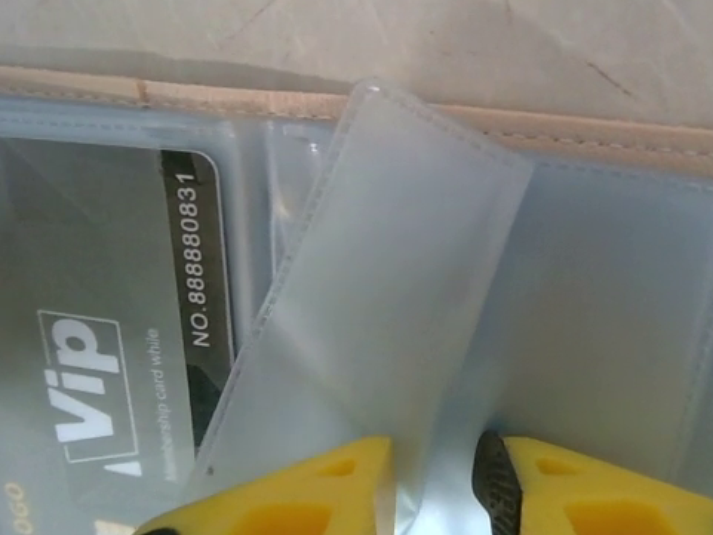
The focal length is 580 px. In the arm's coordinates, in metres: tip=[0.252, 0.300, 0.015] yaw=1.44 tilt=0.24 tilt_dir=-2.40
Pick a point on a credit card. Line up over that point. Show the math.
Credit card: pixel (100, 317)
Where the gripper would land: (449, 458)
Offset right in the picture ≈ -0.056 m
Offset up in the picture ≈ 0.024 m
Picture right, in the arm's axes = (cos(yaw), sin(yaw)) = (cos(1.44), sin(1.44)) = (0.130, 0.991)
Picture up, in the arm's axes = (-sin(yaw), cos(yaw)) = (-0.991, 0.130)
Move = offset right * picture right + offset up * picture up = -0.056 * (0.130, 0.991) + 0.024 * (-0.991, 0.130) = (-0.031, -0.052) m
New position = tip + move = (0.252, 0.300) + (-0.031, -0.052) = (0.221, 0.248) m
Length of the move = sqrt((-0.031)^2 + (-0.052)^2) = 0.061 m
Lined up before moving (within 0.02 m)? 0.061 >= 0.02, so no
